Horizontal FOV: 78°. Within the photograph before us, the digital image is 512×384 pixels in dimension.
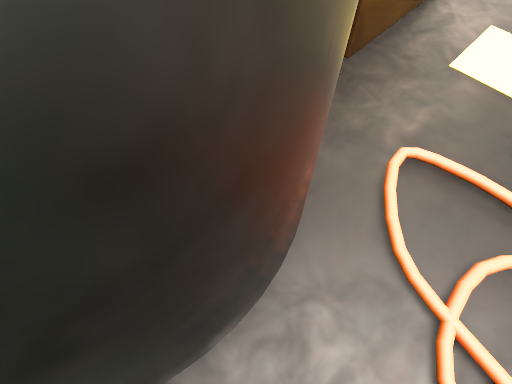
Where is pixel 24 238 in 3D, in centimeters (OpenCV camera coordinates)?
(-4.5, 0.9, 6.1)

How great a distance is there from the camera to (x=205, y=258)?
0.133m

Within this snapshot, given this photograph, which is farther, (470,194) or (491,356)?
(470,194)

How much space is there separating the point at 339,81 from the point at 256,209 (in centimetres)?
44.5

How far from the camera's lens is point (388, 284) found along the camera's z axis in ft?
1.172

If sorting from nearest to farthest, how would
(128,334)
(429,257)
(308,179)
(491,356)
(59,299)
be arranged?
(59,299) < (128,334) < (308,179) < (491,356) < (429,257)

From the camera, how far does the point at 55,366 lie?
0.113 metres

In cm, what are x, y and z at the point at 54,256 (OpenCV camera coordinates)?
(-4.5, 1.4, 7.0)

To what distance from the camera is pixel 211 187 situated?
0.327 feet

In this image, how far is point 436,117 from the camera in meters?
0.482

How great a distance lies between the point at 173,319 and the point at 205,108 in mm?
124

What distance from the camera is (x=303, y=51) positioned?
10.0 centimetres

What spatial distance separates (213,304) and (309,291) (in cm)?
18.6

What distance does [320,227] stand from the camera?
393 mm

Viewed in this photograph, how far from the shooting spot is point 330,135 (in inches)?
18.37

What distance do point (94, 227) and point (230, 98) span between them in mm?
45

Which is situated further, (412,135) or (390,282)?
(412,135)

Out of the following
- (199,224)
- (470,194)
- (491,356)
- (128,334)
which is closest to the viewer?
(199,224)

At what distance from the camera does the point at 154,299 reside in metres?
0.125

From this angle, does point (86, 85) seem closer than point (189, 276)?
Yes

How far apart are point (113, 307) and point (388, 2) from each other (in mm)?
604

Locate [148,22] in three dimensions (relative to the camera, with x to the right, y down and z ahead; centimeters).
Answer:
(-1.7, -2.7, 5.0)

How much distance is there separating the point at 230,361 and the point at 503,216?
1.232 feet
